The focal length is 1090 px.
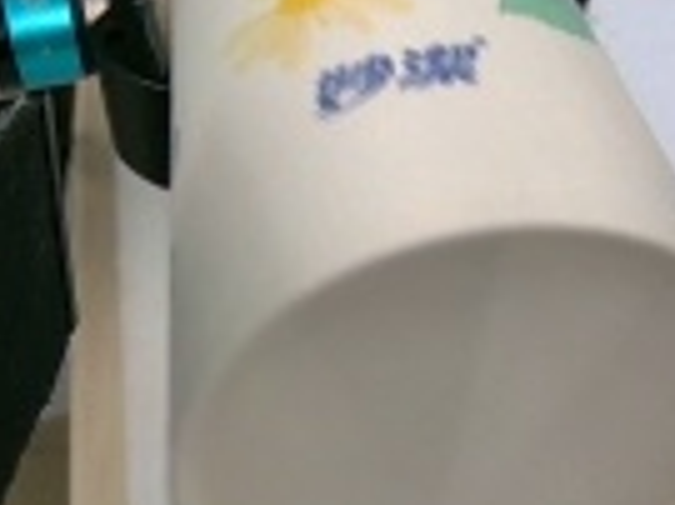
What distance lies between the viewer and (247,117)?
9.1 centimetres

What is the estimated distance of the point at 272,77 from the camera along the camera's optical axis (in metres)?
0.092

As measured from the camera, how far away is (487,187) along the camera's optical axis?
0.077 metres

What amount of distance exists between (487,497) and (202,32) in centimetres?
5.1

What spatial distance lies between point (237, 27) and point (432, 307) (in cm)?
3.7

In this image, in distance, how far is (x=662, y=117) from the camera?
34.6cm

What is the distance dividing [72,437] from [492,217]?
0.226 metres

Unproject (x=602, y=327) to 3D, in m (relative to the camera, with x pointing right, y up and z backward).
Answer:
(0.020, -0.006, -0.081)

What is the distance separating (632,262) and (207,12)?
0.168 ft

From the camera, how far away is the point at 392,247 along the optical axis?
7.5 cm

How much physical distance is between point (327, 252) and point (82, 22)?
0.084 m

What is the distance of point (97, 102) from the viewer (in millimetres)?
403

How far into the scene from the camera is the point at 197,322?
85mm

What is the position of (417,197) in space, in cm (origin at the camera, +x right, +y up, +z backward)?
(0.6, 0.4, -7.7)

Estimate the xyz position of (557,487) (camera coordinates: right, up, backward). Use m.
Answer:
(0.018, -0.019, -0.088)

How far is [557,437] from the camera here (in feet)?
0.282

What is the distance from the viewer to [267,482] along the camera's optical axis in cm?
8.6

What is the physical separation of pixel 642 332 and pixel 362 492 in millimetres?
25
